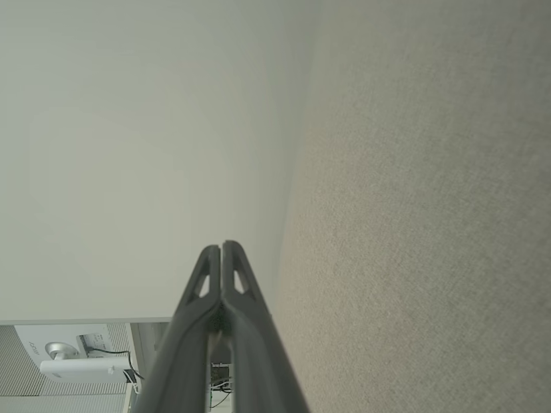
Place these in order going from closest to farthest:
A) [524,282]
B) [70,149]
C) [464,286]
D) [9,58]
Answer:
[524,282] < [464,286] < [9,58] < [70,149]

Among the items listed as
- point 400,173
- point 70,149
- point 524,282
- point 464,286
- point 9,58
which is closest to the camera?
point 524,282

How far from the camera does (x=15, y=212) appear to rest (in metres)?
0.601

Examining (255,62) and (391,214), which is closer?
(391,214)

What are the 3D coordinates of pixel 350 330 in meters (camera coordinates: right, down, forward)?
(0.060, 0.102, 0.278)

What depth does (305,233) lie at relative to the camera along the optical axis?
392mm

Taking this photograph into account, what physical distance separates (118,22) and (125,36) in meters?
0.021

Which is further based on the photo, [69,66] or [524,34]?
[69,66]

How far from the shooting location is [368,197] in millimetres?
259

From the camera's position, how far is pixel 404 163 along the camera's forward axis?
221 millimetres

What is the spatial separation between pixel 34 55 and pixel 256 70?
0.356 metres

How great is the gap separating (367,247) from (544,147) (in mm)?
133

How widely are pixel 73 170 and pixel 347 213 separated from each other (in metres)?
0.534

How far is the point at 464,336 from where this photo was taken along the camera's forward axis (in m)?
0.173

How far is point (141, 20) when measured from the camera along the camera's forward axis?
481mm

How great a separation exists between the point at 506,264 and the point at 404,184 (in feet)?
0.258

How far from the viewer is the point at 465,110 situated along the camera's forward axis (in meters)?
0.178

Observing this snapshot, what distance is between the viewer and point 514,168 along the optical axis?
6.02 inches

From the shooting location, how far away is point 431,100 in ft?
0.656

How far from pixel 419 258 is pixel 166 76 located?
0.478 meters

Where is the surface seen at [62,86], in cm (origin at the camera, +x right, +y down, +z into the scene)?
(-35.3, -20.2, 50.7)

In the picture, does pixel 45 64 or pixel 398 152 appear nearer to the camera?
pixel 398 152

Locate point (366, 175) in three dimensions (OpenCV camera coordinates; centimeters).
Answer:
(6.6, -2.2, 26.3)
